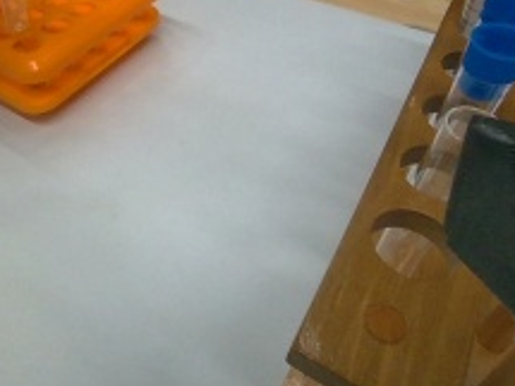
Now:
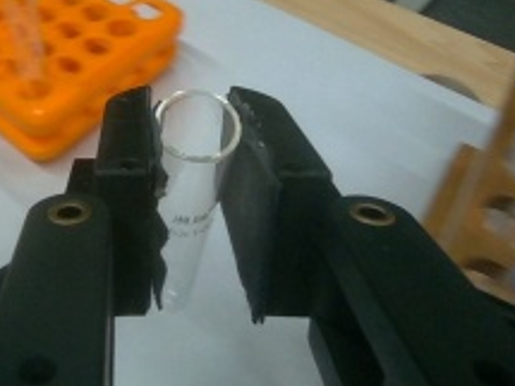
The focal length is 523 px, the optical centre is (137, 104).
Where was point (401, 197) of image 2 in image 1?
[382, 117]
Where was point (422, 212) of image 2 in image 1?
[404, 126]
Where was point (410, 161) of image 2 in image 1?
[388, 88]
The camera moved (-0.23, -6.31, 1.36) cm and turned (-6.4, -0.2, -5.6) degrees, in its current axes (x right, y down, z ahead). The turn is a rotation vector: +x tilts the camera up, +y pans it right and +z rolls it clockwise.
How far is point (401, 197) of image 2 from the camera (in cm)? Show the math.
In image 1: (382, 117)
Lens distortion: small
With the camera's turn undone = (382, 117) rotated by (6.4, 0.2, 5.6) degrees = (385, 83)
Parallax in y = 83 - 197 = -114 px
Pixels from centre = 83 - 104 = -21 px
Depth = (focal length * move down - pixels from centre * move ahead) / parallax = (523 * (-6.31) - (-21) * 1.36) / (-114) = (-3300.13 - (-28.56)) / (-114) = -3271.57 / (-114) = 28.7 cm
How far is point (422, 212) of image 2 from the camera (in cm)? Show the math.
In image 1: (404, 126)
Lens distortion: small
With the camera's turn undone = (404, 126) rotated by (6.4, 0.2, 5.6) degrees = (405, 94)
Parallax in y = 94 - 212 = -118 px
Pixels from centre = 94 - 104 = -10 px
Depth = (focal length * move down - pixels from centre * move ahead) / parallax = (523 * (-6.31) - (-10) * 1.36) / (-118) = (-3300.13 - (-13.6)) / (-118) = -3286.53 / (-118) = 27.9 cm
